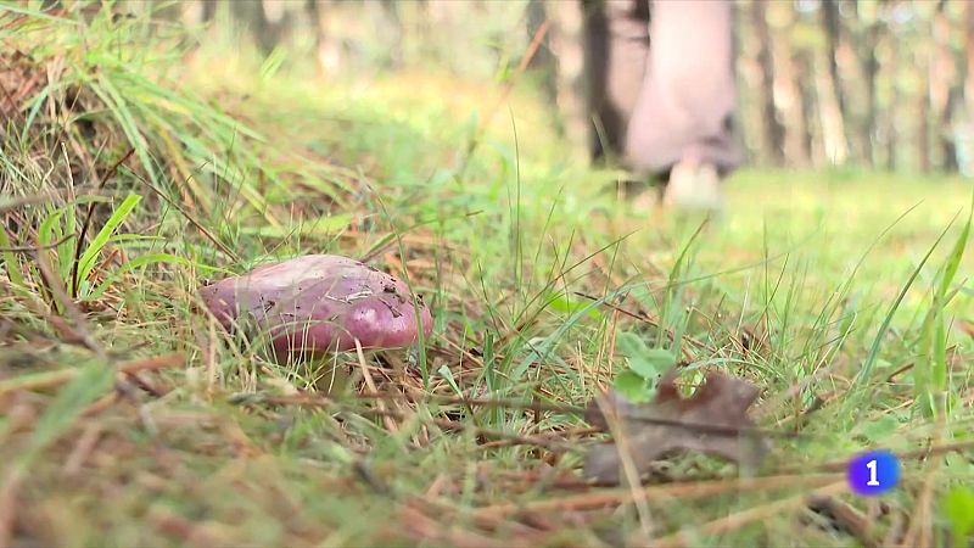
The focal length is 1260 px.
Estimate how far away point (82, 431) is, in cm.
40.6
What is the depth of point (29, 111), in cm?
70.6
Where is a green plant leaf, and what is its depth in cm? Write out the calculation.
Pixel: (106, 235)
Opposite edges: (78, 278), (135, 194)
Size in pixels = sqrt((135 - 78)^2 + (278 - 194)^2) = 102 px
Actual size ≈ 4.4 cm
Depth = focal length * actual size / size in pixels = 1260 * 4.4 / 102 = 54.4 cm
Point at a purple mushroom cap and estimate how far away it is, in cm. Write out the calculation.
Pixel: (322, 306)
Opposite edges: (200, 291), (431, 316)
Size in pixels = sqrt((431 - 200)^2 + (316 - 291)^2) = 232 px
Actual size ≈ 10.0 cm
Depth = focal length * actual size / size in pixels = 1260 * 10.0 / 232 = 54.3 cm
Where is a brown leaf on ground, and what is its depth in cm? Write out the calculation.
Pixel: (676, 425)
Opposite edges: (588, 452), (746, 413)
Size in pixels = sqrt((746 - 588)^2 + (452 - 413)^2) = 163 px
Actual size ≈ 5.8 cm
Depth = focal length * actual size / size in pixels = 1260 * 5.8 / 163 = 44.8 cm
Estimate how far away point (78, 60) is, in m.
0.745
